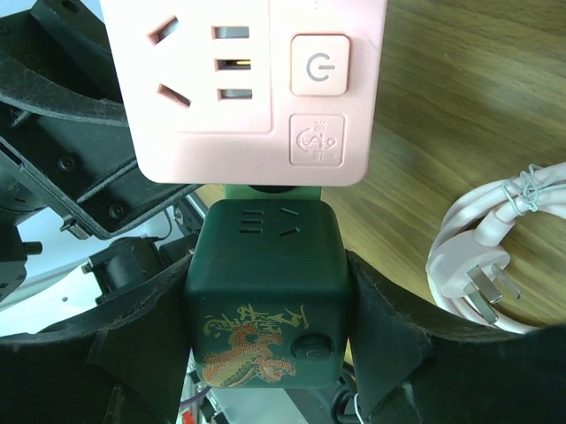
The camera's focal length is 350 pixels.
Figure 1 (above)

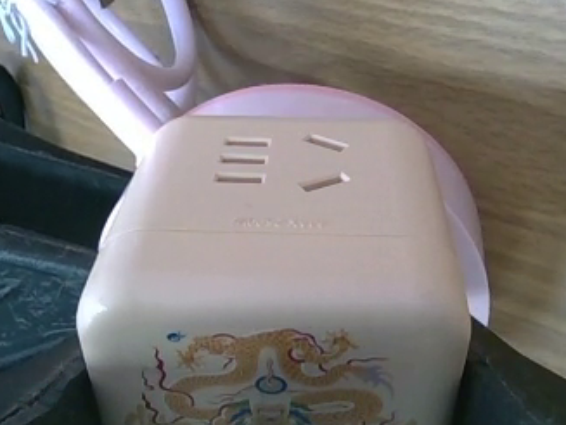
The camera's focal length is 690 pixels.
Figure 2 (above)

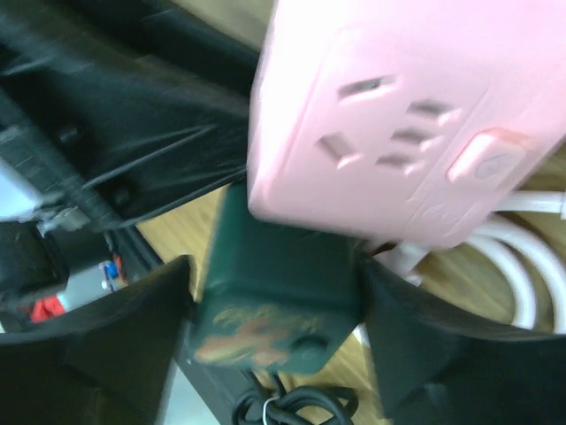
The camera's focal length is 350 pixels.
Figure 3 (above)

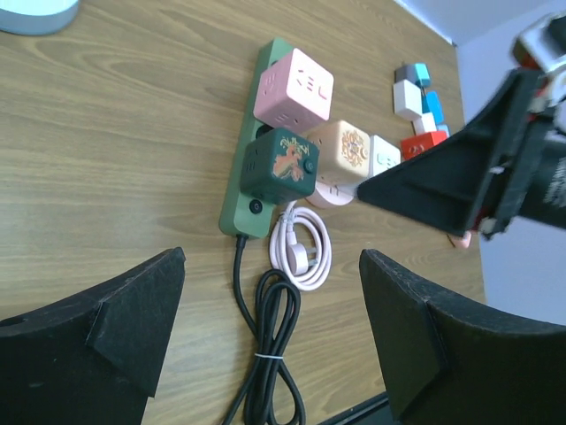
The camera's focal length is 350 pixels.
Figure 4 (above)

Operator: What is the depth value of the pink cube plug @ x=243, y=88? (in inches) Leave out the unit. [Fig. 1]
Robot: 3.9
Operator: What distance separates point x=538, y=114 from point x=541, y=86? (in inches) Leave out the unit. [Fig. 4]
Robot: 1.0
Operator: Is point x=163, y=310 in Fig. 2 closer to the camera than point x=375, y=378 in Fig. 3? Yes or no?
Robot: yes
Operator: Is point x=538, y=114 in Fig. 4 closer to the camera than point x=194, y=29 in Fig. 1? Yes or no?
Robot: no
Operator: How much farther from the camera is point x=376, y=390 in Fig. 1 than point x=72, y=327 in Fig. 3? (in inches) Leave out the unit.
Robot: 0.9
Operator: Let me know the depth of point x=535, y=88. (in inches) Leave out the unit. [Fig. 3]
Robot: 2.4
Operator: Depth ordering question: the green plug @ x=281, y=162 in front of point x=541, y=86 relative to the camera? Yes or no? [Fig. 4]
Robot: no
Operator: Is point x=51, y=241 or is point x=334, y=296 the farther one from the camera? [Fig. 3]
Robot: point x=51, y=241
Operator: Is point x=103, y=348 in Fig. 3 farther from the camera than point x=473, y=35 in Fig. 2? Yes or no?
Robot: no
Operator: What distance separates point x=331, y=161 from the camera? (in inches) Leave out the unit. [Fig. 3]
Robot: 2.9
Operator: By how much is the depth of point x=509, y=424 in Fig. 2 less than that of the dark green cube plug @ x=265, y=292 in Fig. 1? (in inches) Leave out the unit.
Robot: 0.9
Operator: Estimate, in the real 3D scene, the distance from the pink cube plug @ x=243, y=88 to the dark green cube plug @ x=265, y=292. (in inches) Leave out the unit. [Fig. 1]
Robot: 2.4
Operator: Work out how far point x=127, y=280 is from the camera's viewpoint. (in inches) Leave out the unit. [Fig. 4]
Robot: 4.2
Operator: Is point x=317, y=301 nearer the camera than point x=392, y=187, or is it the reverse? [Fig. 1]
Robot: point x=317, y=301
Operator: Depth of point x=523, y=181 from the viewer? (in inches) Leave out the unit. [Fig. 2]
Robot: 7.2
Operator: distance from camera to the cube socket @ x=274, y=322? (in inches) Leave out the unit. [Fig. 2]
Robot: 3.7
